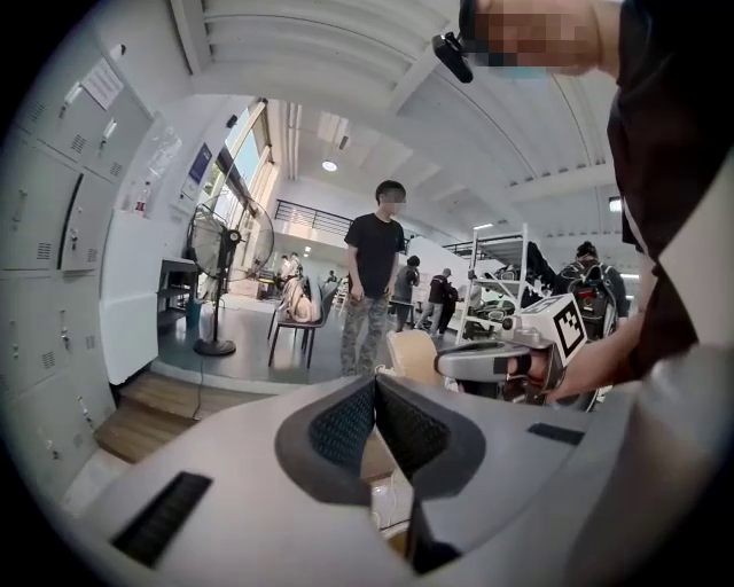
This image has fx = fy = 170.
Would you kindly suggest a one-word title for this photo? Workspace
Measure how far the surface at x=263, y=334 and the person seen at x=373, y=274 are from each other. ~1.72 m
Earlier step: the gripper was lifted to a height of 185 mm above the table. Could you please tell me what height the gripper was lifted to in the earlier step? 185 mm
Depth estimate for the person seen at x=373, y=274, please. ~1.46 m
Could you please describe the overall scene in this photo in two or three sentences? A wide-angle view looks past dark gripper jaws into a bright indoor space with a white ceiling, tall windows and grey lockers on the left. A person in a black T-shirt and camouflage trousers stands near the middle, with more people and shelving further back. On the right, someone close to the camera holds a grey device near a white cube with a black-and-white marker.
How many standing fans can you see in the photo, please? One standing fan
